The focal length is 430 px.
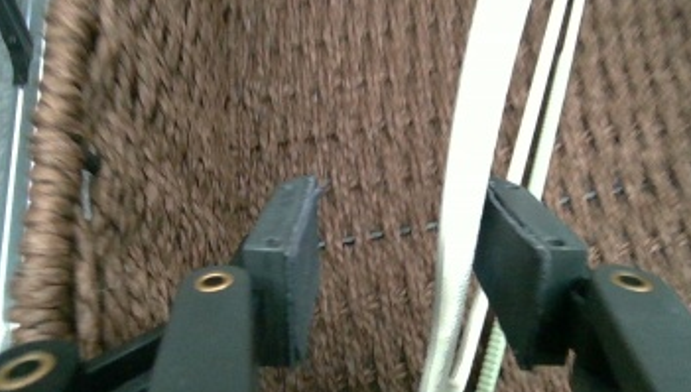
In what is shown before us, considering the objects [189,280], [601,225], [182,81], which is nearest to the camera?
[189,280]

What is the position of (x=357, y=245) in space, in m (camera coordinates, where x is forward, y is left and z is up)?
(0.183, -0.005, -0.021)

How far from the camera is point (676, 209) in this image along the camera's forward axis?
0.183m

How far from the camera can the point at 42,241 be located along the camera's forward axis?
7.3 centimetres

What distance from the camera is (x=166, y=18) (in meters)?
0.128

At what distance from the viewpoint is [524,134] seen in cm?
19.6

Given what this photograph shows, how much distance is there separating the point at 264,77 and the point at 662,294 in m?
0.185

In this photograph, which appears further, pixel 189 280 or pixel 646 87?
pixel 646 87

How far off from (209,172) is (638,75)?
0.205 metres

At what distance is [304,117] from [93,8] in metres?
0.120

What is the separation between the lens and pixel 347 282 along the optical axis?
17.9 centimetres

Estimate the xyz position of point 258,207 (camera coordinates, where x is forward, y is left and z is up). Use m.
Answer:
(0.188, 0.038, -0.005)

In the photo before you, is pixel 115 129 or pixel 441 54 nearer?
pixel 115 129

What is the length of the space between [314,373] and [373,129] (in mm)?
108

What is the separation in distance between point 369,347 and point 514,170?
101mm

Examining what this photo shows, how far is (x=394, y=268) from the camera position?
0.590ft

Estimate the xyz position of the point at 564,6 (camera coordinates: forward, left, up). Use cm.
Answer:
(21.4, -11.3, 9.8)

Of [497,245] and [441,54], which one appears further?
[441,54]

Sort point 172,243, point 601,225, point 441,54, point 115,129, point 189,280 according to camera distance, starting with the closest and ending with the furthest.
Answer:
1. point 189,280
2. point 115,129
3. point 172,243
4. point 601,225
5. point 441,54

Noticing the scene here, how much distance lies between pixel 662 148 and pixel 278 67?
0.605ft

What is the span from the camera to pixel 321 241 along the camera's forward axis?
182 mm

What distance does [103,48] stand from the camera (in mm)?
90

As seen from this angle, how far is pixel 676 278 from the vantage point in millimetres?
174
